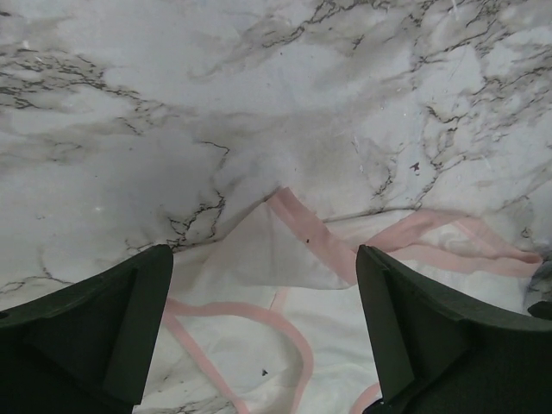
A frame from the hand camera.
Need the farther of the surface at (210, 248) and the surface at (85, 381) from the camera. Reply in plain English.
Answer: The surface at (210, 248), by depth.
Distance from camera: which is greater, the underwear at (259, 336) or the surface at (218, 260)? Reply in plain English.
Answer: The more distant is the underwear at (259, 336).
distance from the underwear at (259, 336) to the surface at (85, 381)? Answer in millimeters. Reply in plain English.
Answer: roughly 158mm
